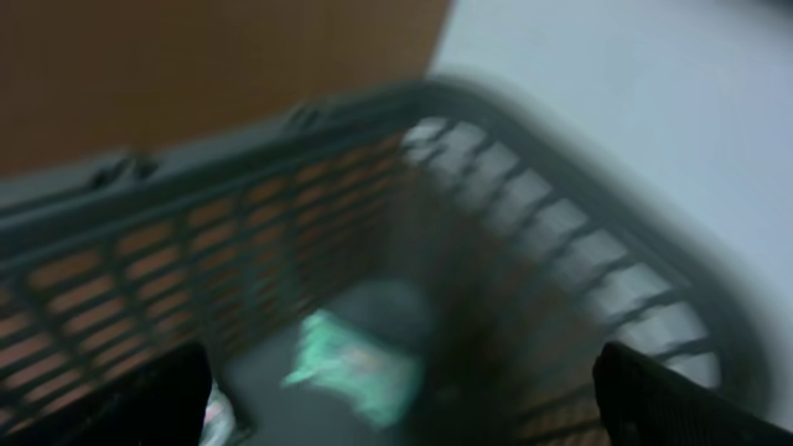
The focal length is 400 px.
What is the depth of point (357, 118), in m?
0.278
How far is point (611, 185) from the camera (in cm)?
28.0
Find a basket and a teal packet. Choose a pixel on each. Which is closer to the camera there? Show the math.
Basket: pixel (398, 185), depth ~ 35.6 cm
Teal packet: pixel (348, 364), depth ~ 39.1 cm
Depths: 35.6 < 39.1
Answer: basket
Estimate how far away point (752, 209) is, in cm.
33.9
